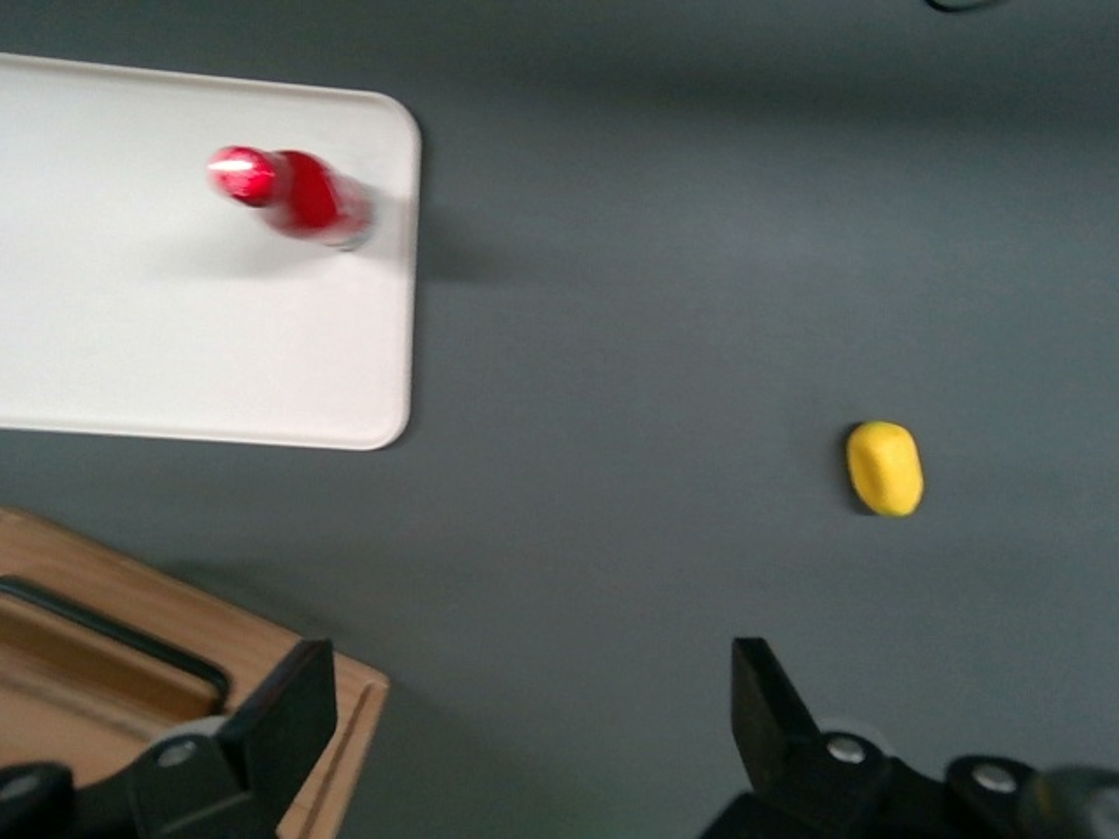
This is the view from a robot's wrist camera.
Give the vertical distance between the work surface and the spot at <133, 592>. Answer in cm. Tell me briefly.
Measured up from the work surface, the spot at <133, 592> is at 3.8 cm.
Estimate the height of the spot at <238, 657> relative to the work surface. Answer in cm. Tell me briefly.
Measured up from the work surface, the spot at <238, 657> is at 6.1 cm.
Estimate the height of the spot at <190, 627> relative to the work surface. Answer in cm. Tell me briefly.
The spot at <190, 627> is 5.0 cm above the work surface.
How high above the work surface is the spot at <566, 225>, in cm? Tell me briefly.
Relative to the work surface, the height of the spot at <566, 225> is 0.0 cm.
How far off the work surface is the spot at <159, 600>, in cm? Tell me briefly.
The spot at <159, 600> is 3.5 cm above the work surface.
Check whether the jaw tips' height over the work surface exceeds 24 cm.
Yep
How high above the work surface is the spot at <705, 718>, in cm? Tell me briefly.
Measured up from the work surface, the spot at <705, 718> is at 0.0 cm.
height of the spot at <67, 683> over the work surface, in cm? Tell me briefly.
The spot at <67, 683> is 14.7 cm above the work surface.
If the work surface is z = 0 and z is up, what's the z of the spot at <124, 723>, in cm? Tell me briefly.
The spot at <124, 723> is 15.8 cm above the work surface.
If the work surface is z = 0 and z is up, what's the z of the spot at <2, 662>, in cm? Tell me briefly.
Measured up from the work surface, the spot at <2, 662> is at 14.9 cm.
